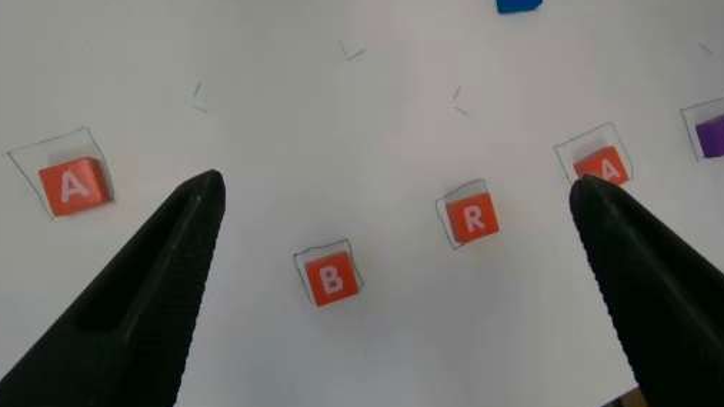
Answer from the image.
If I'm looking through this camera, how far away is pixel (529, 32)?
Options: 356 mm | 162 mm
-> 356 mm
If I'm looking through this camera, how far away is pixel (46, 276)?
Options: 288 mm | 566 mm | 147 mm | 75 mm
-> 288 mm
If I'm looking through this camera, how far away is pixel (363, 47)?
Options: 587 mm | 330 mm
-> 330 mm
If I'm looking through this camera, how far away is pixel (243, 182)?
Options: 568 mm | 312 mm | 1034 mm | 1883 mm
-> 312 mm
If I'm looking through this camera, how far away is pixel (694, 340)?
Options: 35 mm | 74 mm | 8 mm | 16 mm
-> 74 mm
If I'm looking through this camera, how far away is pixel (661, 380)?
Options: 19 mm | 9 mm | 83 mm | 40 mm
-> 83 mm
